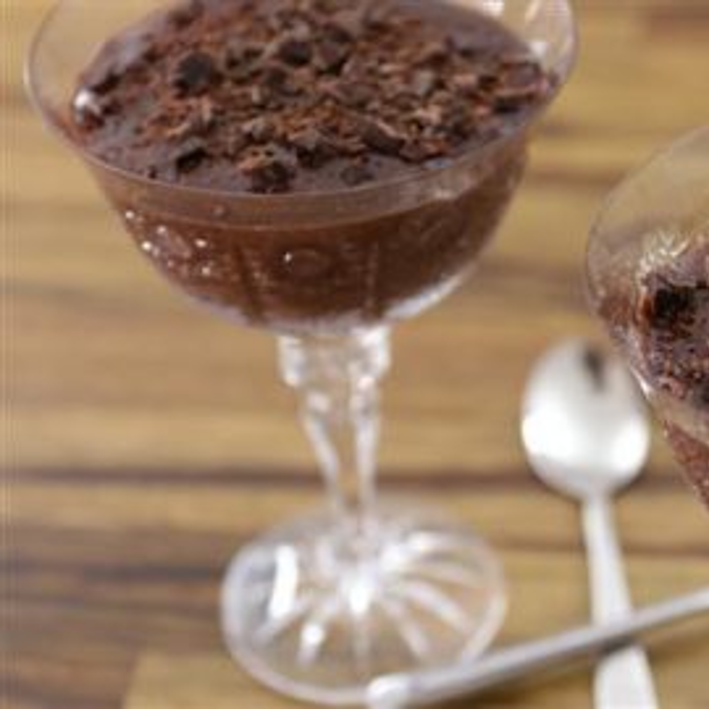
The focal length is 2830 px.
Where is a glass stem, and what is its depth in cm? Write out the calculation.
Location: (342, 418)
Edges: (332, 334), (358, 552)
Apparent span = sqrt((358 - 332)^2 + (552 - 334)^2) = 220 px
Actual span ≈ 4.2 cm
Distance = focal length * actual span / apparent span = 2830 * 4.2 / 220 = 54.0 cm
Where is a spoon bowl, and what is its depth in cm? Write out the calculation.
Location: (584, 421)
Edges: (563, 342), (602, 492)
Apparent span = sqrt((602 - 563)^2 + (492 - 342)^2) = 155 px
Actual span ≈ 3.1 cm
Distance = focal length * actual span / apparent span = 2830 * 3.1 / 155 = 56.6 cm
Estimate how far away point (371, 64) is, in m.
0.498
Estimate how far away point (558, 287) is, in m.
0.596
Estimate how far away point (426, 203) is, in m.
0.476
